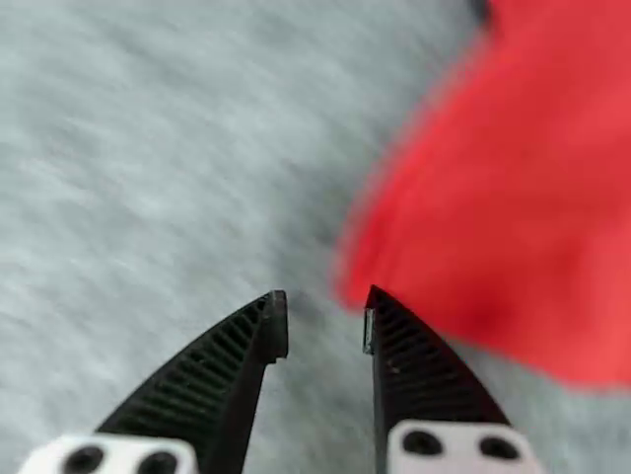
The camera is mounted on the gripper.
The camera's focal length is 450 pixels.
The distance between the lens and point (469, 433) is 7.6 cm.
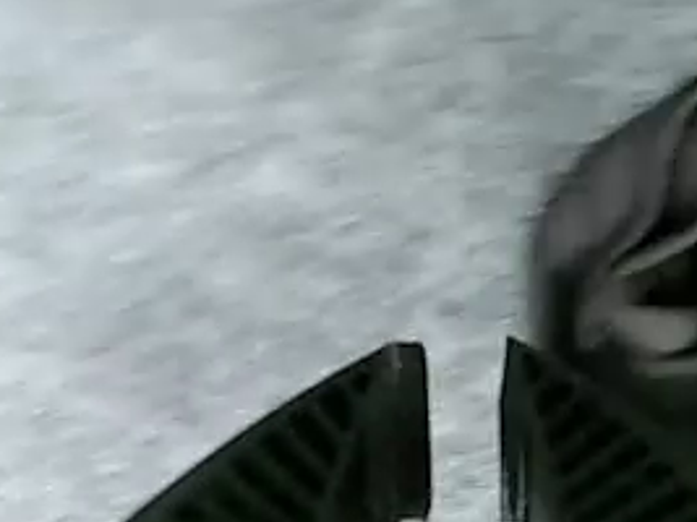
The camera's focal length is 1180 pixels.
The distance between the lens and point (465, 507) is 20.1 cm.
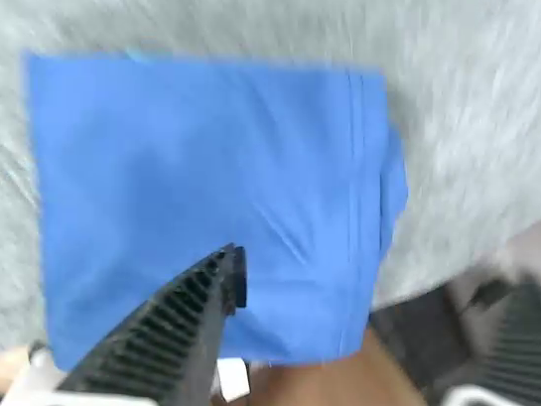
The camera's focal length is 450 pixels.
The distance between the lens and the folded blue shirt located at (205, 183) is 24.7 cm.
